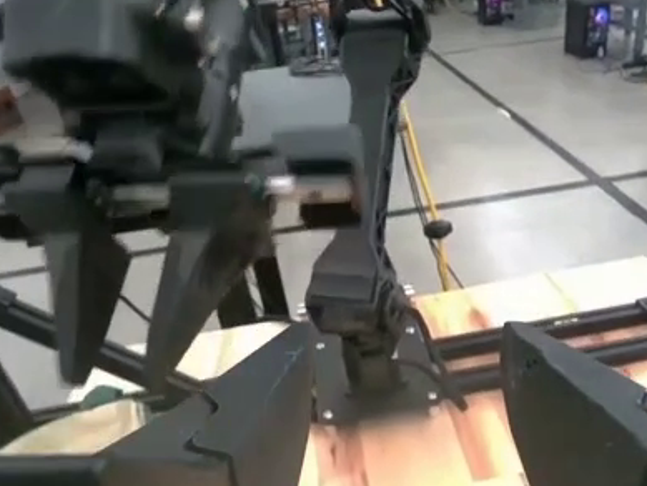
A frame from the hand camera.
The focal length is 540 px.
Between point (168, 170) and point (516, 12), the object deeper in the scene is point (516, 12).
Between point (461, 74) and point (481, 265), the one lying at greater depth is point (461, 74).
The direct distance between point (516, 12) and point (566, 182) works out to 4.31 meters.
